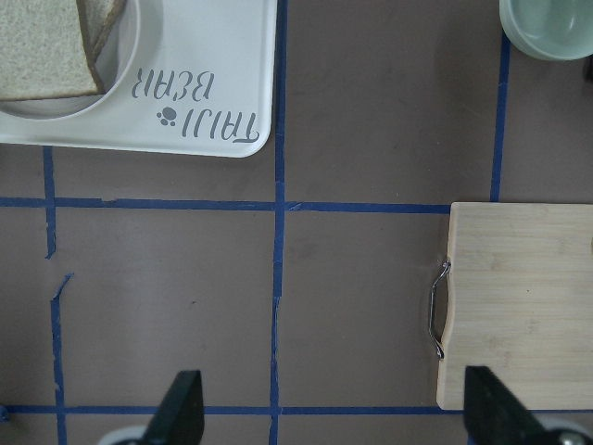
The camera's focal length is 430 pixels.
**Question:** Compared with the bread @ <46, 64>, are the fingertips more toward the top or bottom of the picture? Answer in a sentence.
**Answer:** The fingertips are nearer the bottom of the picture than the bread @ <46, 64>.

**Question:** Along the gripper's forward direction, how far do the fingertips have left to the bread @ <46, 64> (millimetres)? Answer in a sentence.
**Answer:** Looking down the gripper's axis, the fingertips are behind the bread @ <46, 64> by 266 millimetres.

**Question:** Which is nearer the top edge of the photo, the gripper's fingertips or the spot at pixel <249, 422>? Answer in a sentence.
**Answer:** The gripper's fingertips are nearer the top of the photo than the spot at pixel <249, 422>.

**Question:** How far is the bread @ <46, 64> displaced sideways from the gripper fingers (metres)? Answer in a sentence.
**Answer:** The TCP must translate sideways to align with the bread @ <46, 64>, by 0.251 metres left.

